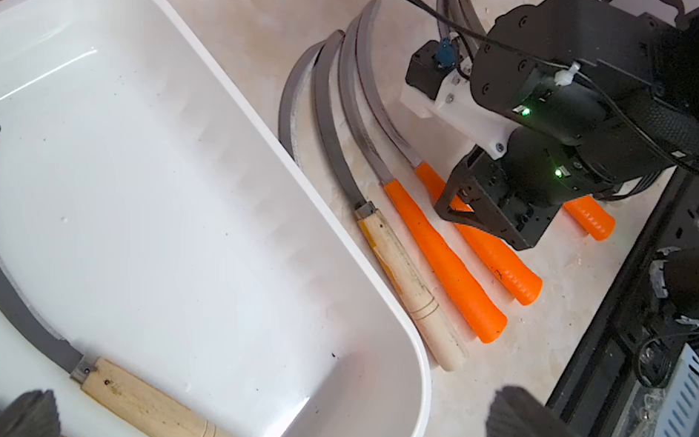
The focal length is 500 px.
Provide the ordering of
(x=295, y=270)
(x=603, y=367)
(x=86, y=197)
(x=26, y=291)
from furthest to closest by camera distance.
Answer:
(x=603, y=367) > (x=295, y=270) > (x=86, y=197) > (x=26, y=291)

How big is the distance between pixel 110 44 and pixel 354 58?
22.0 centimetres

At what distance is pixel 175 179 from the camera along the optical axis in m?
0.350

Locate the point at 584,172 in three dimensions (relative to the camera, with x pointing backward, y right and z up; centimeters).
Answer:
(-33.4, 14.0, 2.9)

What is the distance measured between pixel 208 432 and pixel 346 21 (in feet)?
1.126

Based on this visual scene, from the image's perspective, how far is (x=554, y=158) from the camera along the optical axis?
1.128ft

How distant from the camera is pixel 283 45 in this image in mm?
422

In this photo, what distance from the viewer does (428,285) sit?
0.448 m

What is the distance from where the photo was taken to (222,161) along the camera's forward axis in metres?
0.354

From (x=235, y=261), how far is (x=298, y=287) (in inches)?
2.00

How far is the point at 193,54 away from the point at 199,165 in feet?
0.266

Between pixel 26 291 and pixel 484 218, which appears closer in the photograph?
pixel 26 291

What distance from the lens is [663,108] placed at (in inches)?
10.26

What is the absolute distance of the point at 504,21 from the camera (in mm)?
286

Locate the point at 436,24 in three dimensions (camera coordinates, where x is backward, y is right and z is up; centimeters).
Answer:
(-52.0, 8.8, 19.1)

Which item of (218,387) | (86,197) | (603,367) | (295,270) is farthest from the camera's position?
(603,367)

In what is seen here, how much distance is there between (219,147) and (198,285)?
93mm

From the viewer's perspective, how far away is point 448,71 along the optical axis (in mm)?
376

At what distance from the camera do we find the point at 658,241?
593 mm

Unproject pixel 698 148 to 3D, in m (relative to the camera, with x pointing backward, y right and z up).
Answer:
(-0.268, 0.163, 0.034)

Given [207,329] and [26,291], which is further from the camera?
[207,329]

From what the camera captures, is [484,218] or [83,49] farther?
[484,218]

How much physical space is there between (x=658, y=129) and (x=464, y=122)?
5.15 inches
